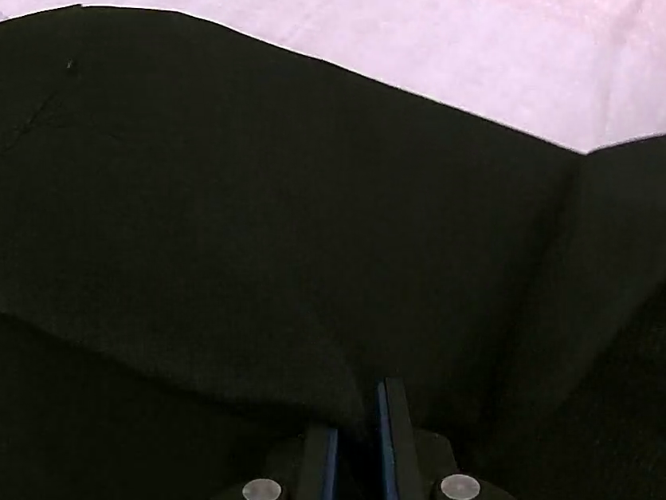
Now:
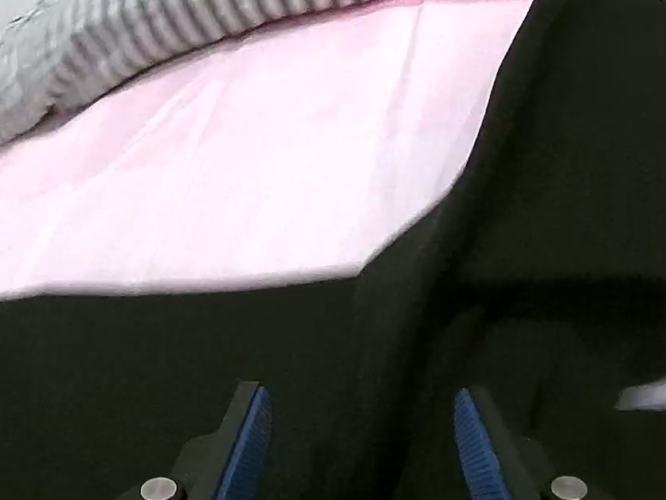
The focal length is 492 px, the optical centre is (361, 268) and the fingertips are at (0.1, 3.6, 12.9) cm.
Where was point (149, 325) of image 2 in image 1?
[314, 89]
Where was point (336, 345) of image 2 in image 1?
[533, 209]
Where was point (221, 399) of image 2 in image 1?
[388, 202]
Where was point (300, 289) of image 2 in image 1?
[516, 137]
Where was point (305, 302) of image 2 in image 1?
[515, 153]
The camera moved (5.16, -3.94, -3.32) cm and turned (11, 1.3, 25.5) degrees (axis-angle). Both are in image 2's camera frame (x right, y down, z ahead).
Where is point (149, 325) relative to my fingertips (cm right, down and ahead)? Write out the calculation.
Same point in image 1: (314, 89)
Lens distortion: too large to triangulate
Depth ≈ 20.7 cm
Right of the camera ≈ -9.6 cm
Down from the camera ≈ 2.6 cm
From the fingertips = (right, down, depth) - fingertips = (-9.6, 2.6, 20.7) - (0.1, 3.6, 12.9) = (-9.7, -1.0, 7.8) cm
Between the fingers? no
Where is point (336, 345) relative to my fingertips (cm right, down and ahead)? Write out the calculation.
Same point in image 1: (533, 209)
Lens distortion: small
With the camera's turn undone = (533, 209) rotated by (-11, -1.3, -25.5) degrees = (497, 237)
Parallax in x = 497 - 336 = 161 px
Pixels from centre = 497 - 361 = 136 px
Depth = (focal length × move right - pixels from centre × move ahead) / parallax = (492 × 5.16 - 136 × (-3.32)) / 161 = (2538.72 - (-451.52)) / 161 = 2990.24 / 161 = 18.6 cm
Right of the camera = (x - centre x) × depth / focal length = (336 - 361) × 18.6 / 492 = -0.9 cm
Down from the camera = (y - centre y) × depth / focal length = (345 - 268) × 18.6 / 492 = 2.9 cm
From the fingertips = (right, down, depth) - fingertips = (-0.9, 2.9, 18.6) - (0.1, 3.6, 12.9) = (-1.0, -0.7, 5.7) cm
Between the fingers? no
